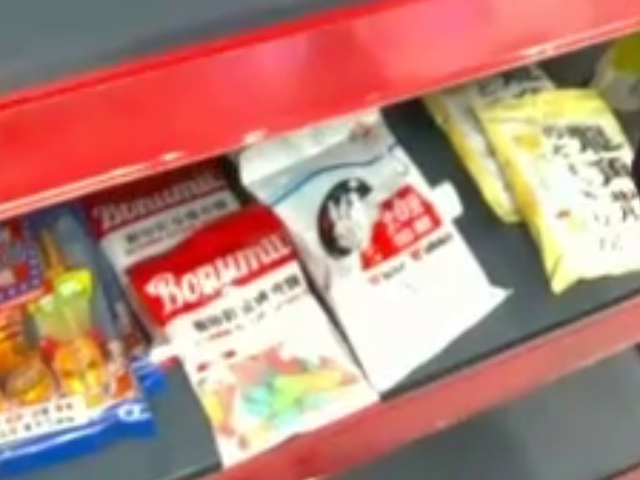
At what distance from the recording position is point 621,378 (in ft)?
3.960

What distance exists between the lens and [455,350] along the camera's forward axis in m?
0.738

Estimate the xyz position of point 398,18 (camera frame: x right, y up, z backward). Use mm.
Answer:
(27, 79, -339)

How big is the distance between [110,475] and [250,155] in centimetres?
26.2

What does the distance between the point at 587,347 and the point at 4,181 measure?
606mm

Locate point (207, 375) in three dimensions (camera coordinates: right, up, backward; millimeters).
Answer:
(-82, -95, -662)

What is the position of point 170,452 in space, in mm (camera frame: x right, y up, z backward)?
(-105, -146, -645)

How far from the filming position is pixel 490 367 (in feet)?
2.450

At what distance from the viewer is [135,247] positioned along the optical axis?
70.6 cm

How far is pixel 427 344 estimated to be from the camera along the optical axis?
725mm

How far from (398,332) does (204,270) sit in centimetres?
15.3

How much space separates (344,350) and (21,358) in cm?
23.2

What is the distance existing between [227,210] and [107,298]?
0.116 meters

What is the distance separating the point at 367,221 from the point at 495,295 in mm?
119

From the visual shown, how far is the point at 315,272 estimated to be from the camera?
0.717 metres

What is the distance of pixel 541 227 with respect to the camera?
0.792 meters

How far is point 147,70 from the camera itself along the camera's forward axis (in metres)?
0.301

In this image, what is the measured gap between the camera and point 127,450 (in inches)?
25.15
